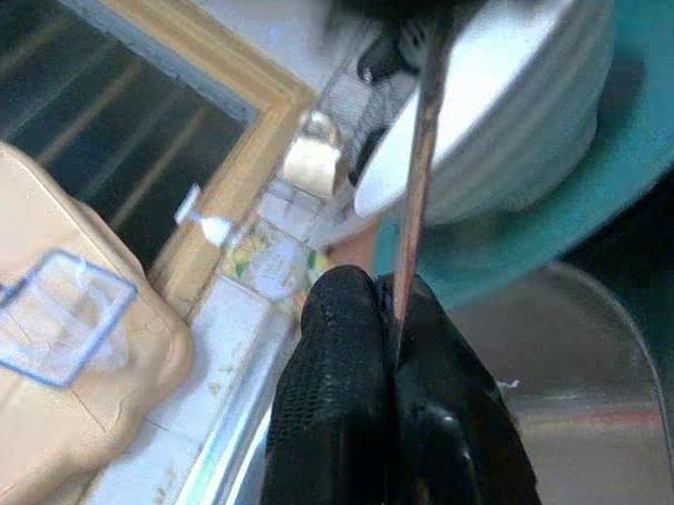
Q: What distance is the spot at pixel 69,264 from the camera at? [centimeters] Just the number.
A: 48.2
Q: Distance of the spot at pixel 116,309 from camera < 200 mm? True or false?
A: False
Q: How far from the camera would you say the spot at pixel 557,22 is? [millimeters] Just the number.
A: 164
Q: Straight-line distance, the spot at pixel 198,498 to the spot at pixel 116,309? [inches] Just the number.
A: 8.4
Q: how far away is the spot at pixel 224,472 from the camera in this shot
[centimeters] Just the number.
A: 46.3
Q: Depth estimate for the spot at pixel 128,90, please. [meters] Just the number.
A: 0.718
